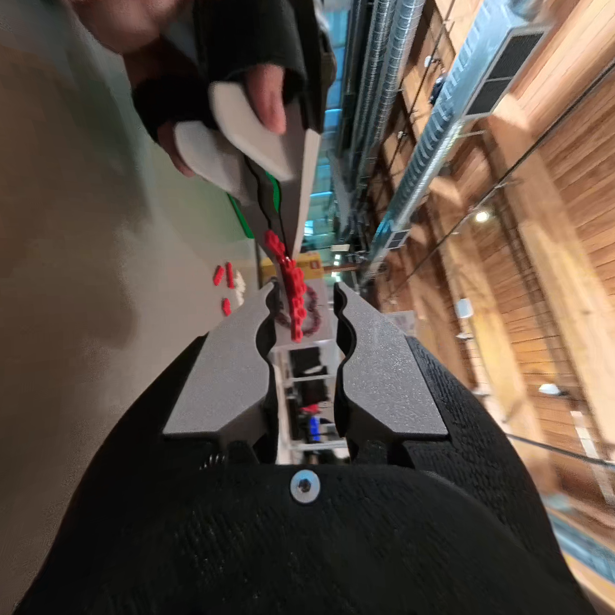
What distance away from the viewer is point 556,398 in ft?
9.20

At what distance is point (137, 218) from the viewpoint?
0.15 m

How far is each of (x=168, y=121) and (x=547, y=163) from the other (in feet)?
12.03

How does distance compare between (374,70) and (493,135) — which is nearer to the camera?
(493,135)

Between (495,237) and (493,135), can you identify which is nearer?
(493,135)

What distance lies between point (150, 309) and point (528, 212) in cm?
325.4

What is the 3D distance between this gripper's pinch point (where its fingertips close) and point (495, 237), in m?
4.08

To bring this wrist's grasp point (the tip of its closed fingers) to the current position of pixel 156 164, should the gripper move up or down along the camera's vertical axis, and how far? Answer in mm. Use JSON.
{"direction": "up", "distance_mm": 85}

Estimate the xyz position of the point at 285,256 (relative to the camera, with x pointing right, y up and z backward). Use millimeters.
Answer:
(-12, 28, -144)

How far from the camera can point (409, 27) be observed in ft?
11.96

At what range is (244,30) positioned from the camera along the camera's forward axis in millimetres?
96

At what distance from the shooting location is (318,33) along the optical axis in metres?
0.12

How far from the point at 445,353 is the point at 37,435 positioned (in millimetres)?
5150

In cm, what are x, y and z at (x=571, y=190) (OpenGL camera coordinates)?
(240.9, 106.4, -235.1)

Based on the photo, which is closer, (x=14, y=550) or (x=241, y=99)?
(x=14, y=550)

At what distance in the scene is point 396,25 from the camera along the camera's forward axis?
3.77 metres

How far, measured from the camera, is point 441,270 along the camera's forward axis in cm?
467.6

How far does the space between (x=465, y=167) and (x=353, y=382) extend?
4.72 m

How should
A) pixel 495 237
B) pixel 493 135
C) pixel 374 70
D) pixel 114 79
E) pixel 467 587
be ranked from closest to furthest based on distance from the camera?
pixel 467 587 → pixel 114 79 → pixel 493 135 → pixel 495 237 → pixel 374 70

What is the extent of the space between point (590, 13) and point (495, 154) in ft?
3.32

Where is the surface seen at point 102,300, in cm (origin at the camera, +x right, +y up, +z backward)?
(-8.9, 0.3, -11.2)

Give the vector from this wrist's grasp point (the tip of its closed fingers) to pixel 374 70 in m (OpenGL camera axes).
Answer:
(1.269, 4.444, -4.702)

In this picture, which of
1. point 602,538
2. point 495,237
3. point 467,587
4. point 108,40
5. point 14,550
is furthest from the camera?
point 495,237

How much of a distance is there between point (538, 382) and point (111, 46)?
4.12m

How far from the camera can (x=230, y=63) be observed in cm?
9.9

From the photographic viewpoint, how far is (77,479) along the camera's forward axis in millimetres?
90

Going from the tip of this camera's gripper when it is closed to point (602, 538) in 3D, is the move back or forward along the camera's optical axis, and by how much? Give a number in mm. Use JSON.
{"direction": "forward", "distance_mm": 1701}
